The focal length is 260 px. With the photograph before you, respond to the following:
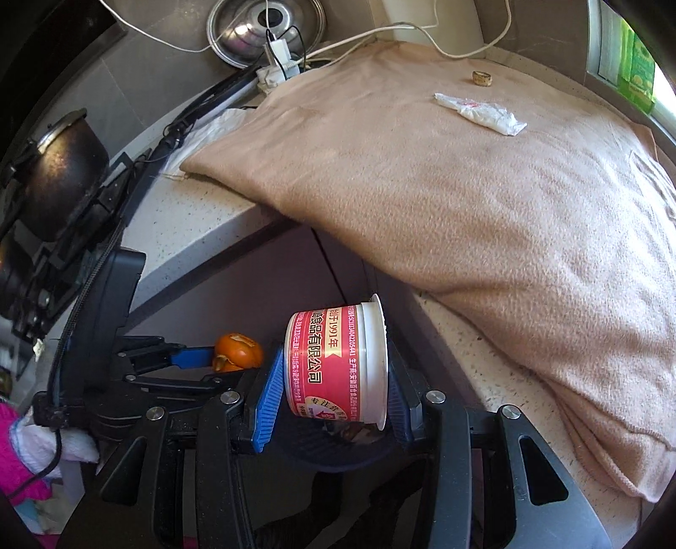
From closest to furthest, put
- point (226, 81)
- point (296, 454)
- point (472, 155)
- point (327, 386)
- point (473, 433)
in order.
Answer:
point (473, 433) < point (327, 386) < point (472, 155) < point (296, 454) < point (226, 81)

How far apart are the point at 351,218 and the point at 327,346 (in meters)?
0.093

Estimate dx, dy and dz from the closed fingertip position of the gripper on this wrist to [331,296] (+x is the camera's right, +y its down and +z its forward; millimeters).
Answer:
(-6, -9, 321)

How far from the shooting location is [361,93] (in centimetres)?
27.9

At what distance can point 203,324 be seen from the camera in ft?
1.143

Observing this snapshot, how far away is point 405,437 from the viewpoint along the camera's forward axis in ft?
0.212

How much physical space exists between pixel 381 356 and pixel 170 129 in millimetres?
571

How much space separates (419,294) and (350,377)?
2.93 inches

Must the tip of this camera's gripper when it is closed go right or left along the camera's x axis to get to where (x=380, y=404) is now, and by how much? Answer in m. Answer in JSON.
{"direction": "right", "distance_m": 0.018}

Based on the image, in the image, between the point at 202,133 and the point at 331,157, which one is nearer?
the point at 331,157

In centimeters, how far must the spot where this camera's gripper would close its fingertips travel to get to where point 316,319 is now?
2.6

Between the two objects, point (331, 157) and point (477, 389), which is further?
point (331, 157)

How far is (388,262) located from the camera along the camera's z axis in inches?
5.99

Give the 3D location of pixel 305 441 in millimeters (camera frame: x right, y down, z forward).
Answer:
(-53, 293, 407)

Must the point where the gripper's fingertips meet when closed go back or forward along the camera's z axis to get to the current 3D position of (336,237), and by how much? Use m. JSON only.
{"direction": "forward", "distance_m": 0.045}

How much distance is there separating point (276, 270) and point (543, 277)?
29.9 centimetres

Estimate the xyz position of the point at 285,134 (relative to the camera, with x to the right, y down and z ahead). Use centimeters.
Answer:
(-5.4, -16.1, 25.1)

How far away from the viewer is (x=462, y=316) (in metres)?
0.135

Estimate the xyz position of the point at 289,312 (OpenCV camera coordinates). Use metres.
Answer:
(-0.075, 0.053, 0.432)

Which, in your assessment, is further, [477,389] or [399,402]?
[477,389]

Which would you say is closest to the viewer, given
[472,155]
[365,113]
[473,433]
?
[473,433]

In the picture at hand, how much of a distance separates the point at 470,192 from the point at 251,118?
0.323 metres

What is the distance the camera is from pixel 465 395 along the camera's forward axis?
0.128 meters

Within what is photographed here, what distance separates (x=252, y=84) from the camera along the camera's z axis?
0.379 m

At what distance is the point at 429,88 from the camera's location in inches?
10.49

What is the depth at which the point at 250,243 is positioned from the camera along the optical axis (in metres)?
0.282

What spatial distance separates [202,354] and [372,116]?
292mm
